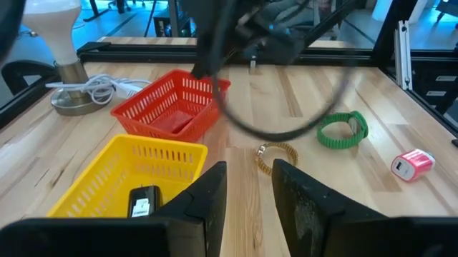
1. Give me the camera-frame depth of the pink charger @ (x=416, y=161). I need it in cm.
approx. 28.1 centimeters
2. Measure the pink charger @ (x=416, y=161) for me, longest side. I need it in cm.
approx. 4.6 centimeters
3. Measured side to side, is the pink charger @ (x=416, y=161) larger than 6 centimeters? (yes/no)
no
